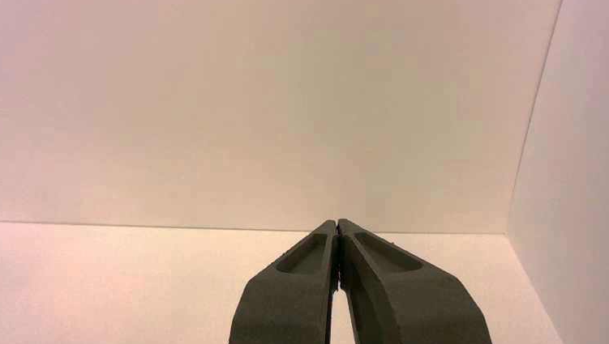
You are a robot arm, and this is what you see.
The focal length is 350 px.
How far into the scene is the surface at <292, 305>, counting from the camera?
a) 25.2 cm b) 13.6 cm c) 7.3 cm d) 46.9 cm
c) 7.3 cm
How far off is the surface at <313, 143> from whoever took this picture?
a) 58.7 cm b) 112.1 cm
a) 58.7 cm
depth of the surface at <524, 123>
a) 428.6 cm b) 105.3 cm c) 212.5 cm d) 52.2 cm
d) 52.2 cm
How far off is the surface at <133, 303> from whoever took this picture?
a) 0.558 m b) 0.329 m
a) 0.558 m
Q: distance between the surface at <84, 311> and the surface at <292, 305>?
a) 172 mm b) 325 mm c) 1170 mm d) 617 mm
d) 617 mm
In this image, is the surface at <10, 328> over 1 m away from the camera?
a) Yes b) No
b) No
